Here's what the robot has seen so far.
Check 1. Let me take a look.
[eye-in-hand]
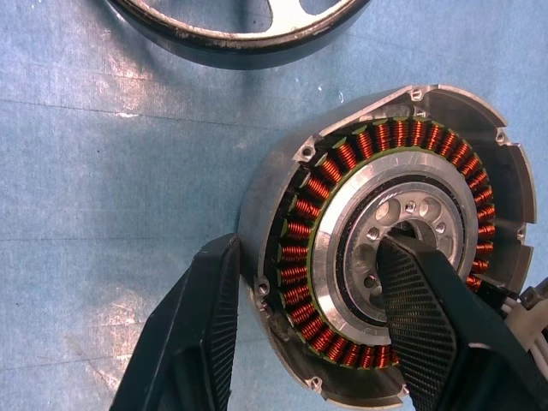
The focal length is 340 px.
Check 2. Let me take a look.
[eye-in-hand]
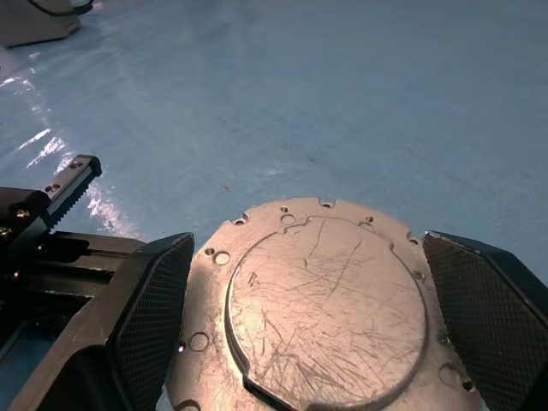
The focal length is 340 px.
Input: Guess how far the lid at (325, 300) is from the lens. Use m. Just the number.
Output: 0.089
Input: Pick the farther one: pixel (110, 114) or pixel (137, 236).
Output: pixel (110, 114)
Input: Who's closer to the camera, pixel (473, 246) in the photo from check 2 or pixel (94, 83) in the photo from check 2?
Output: pixel (473, 246) in the photo from check 2
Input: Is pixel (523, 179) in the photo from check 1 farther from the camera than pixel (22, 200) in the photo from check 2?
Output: no
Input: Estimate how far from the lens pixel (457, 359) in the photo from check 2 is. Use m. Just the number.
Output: 0.082
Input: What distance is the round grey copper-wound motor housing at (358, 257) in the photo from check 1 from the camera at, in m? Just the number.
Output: 0.098
